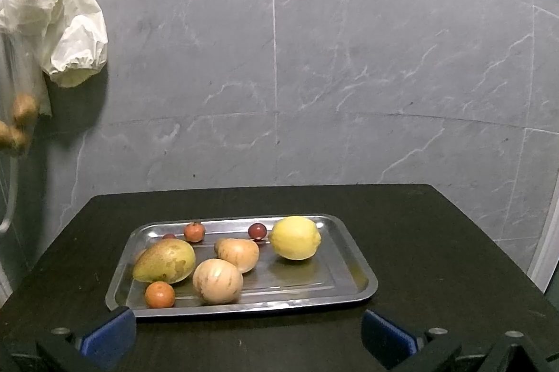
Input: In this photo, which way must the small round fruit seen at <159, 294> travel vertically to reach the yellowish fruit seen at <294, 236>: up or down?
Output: Up.
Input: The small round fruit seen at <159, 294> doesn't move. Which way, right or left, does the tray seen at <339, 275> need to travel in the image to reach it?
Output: Left.
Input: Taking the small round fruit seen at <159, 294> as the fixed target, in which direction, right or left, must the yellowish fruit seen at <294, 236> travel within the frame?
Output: Left.
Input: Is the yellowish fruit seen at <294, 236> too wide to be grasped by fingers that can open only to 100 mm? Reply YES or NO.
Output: NO.
